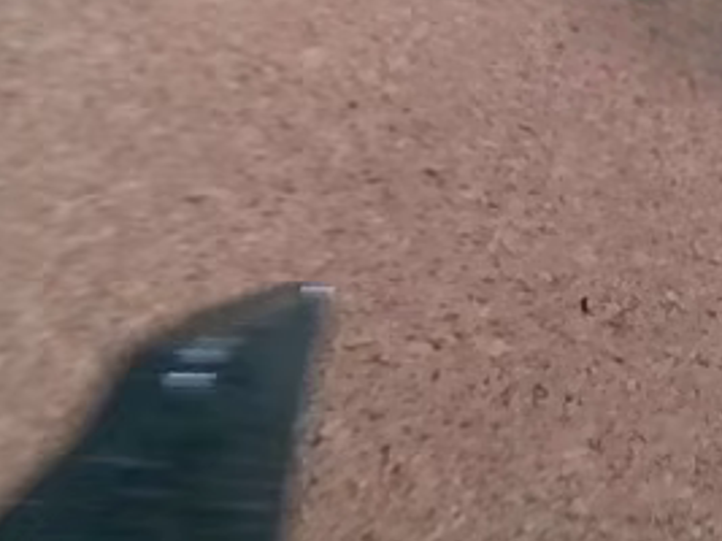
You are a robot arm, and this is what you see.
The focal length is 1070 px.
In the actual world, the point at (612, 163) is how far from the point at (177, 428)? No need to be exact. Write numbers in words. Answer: One hundred thirty-seven millimetres.
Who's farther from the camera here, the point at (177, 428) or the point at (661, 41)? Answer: The point at (661, 41).
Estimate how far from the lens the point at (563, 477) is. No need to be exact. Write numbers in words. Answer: One hundred sixty millimetres.
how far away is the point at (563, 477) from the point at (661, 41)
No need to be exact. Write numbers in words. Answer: One hundred five millimetres.
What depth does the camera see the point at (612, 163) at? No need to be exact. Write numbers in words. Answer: One hundred ninety-seven millimetres.
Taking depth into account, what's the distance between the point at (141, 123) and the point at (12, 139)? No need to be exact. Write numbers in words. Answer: Twenty-two millimetres.
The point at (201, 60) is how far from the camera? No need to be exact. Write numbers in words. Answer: Two hundred thirteen millimetres.
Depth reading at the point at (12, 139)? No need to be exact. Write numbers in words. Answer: Two hundred millimetres.
